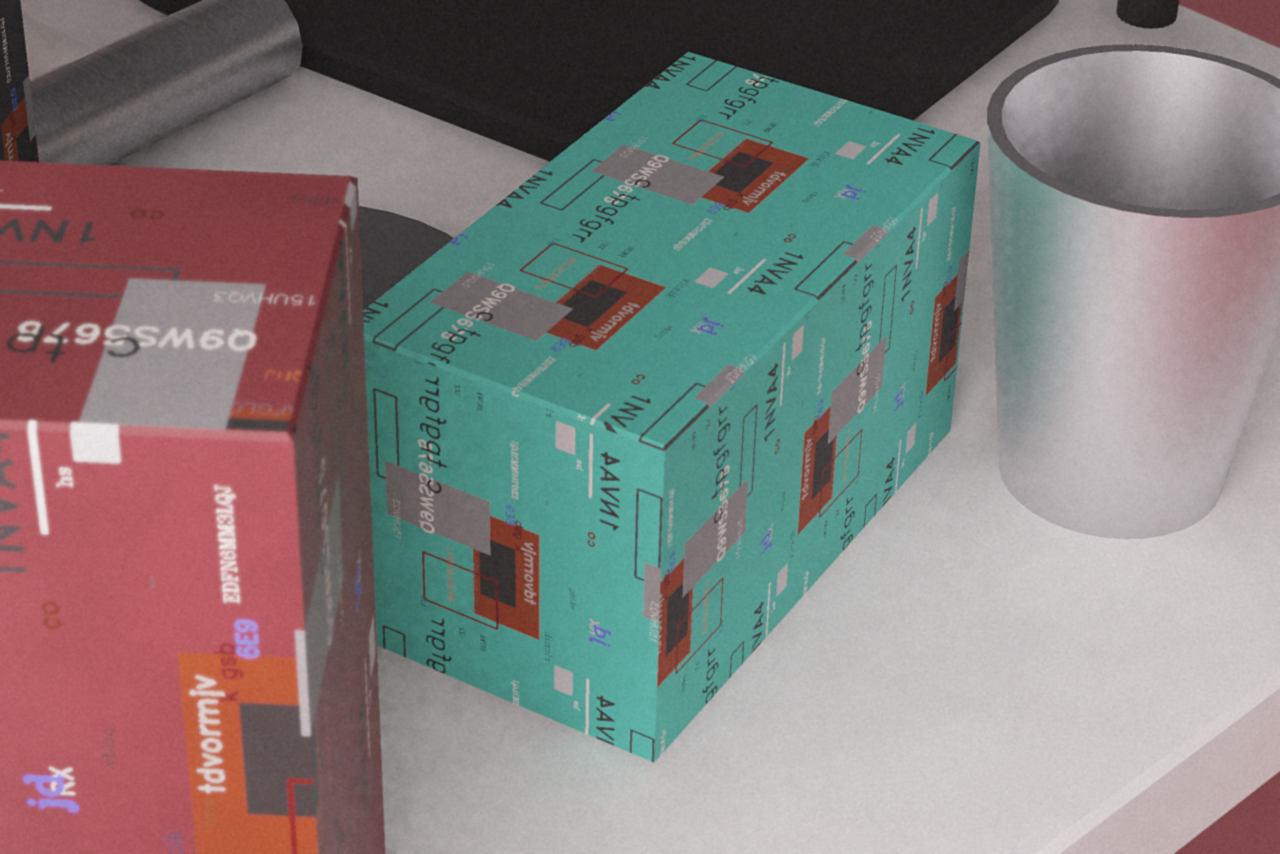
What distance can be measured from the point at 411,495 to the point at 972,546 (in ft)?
0.416

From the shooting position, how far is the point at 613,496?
510mm

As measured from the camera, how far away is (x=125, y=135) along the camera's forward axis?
2.303 feet

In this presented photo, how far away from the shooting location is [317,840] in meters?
0.383

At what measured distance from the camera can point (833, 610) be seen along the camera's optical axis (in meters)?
0.579

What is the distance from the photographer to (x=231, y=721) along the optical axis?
37.1 centimetres

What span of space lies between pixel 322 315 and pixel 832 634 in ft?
0.748

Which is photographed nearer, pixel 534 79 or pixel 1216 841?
pixel 534 79

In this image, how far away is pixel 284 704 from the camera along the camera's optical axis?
36.9 cm

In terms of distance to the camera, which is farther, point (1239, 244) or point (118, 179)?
point (1239, 244)

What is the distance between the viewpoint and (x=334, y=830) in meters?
0.401

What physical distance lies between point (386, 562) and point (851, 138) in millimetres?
129

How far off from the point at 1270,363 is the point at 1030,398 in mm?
92

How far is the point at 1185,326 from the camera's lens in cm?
56.1

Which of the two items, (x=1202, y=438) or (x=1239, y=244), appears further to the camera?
(x=1202, y=438)

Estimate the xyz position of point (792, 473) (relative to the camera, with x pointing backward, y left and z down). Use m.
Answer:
(-0.554, -0.029, 0.009)

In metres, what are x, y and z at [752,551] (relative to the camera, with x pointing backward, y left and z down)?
(-0.549, -0.021, 0.024)
